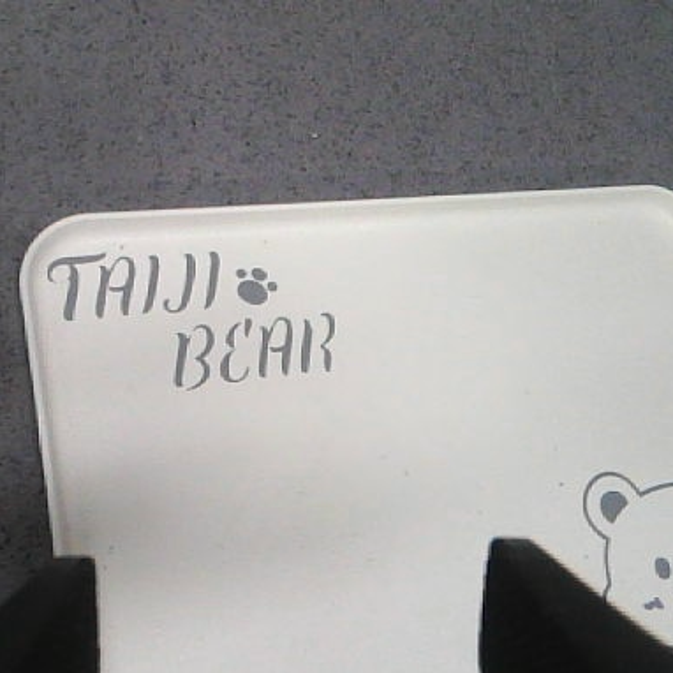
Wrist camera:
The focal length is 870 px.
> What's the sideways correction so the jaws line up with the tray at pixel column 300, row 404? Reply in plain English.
Just about 12 mm right.
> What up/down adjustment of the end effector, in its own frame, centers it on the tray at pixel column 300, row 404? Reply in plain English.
You'd move 85 mm down.
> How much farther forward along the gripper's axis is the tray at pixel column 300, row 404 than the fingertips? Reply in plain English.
Still 270 mm.
